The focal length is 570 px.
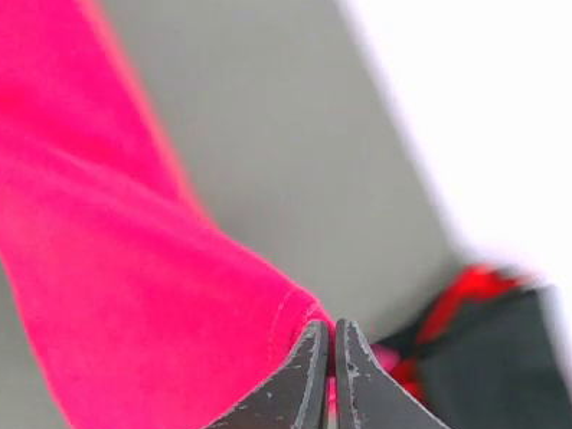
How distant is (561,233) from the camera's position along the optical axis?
1.736 ft

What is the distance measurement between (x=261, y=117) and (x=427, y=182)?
8.32 inches

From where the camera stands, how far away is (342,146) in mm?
576

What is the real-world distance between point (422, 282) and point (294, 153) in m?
0.204

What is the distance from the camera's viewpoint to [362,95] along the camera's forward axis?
1.970 feet

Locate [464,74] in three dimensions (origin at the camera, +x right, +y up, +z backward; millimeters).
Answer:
(169, 133, -529)

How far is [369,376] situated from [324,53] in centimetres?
51.8

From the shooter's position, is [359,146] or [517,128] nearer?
[517,128]

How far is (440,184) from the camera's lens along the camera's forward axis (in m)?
0.615

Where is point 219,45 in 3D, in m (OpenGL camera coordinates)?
(-0.057, 0.148, -0.518)

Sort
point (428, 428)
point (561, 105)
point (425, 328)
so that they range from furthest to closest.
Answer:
point (425, 328) > point (561, 105) > point (428, 428)

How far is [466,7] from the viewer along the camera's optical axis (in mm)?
498

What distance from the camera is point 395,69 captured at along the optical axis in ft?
1.926

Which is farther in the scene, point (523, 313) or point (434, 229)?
point (434, 229)

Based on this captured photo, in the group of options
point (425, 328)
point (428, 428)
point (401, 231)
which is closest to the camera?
point (428, 428)

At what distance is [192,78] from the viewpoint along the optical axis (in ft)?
1.635

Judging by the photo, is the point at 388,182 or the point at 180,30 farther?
the point at 388,182

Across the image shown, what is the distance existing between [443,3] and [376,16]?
0.081 m

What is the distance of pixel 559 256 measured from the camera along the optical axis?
541 mm

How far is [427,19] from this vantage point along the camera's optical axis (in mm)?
532

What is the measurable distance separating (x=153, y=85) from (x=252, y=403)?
424mm

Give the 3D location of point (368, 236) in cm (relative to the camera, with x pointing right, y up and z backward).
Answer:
(8.5, -2.3, -57.5)

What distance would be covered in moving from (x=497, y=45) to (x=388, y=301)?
10.52 inches
